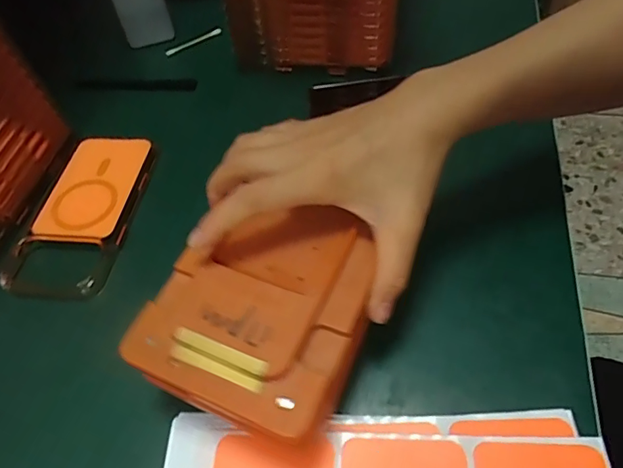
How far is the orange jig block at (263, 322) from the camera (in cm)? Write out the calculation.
Endpoints: (334, 207), (228, 420)
True size ≈ 13.4 cm
Size in pixels = √((334 - 228)² + (420 - 207)²) = 238 px
Focal length ≈ 480 px
Depth = focal length · true size / size in pixels = 480 · 13.4 / 238 = 27.0 cm
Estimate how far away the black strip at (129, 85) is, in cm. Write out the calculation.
Endpoints: (75, 84), (197, 84)
True size ≈ 13.1 cm
Size in pixels = 197 - 75 = 122 px
Depth = focal length · true size / size in pixels = 480 · 13.1 / 122 = 51.5 cm
